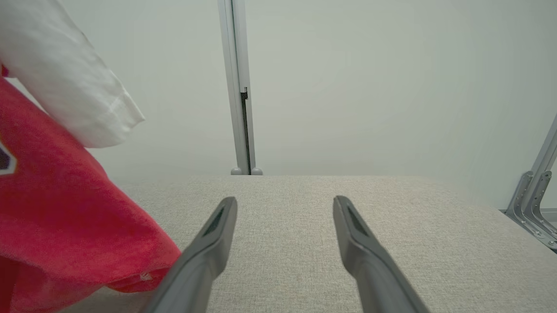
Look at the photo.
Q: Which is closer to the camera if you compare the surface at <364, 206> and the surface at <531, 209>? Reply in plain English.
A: Between the surface at <364, 206> and the surface at <531, 209>, the one more in the foreground is the surface at <364, 206>.
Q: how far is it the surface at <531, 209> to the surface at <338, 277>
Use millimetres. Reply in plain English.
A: A string stretched from the surface at <531, 209> to the surface at <338, 277> would measure 1054 mm.
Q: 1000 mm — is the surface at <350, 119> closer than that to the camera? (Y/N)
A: Y.
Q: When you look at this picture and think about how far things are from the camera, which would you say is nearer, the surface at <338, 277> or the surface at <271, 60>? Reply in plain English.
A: Of the surface at <338, 277> and the surface at <271, 60>, nearest the camera position is the surface at <338, 277>.
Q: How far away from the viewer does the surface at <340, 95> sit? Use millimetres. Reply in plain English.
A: Measured from the camera, the surface at <340, 95> is 735 mm away.
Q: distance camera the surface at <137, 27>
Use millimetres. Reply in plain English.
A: The range from the camera to the surface at <137, 27> is 700 mm.
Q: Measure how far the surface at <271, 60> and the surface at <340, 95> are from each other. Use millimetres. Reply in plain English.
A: The straight-line distance between the surface at <271, 60> and the surface at <340, 95> is 228 mm.
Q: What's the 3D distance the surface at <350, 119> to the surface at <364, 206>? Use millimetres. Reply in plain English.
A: The vector from the surface at <350, 119> to the surface at <364, 206> has a length of 448 mm.
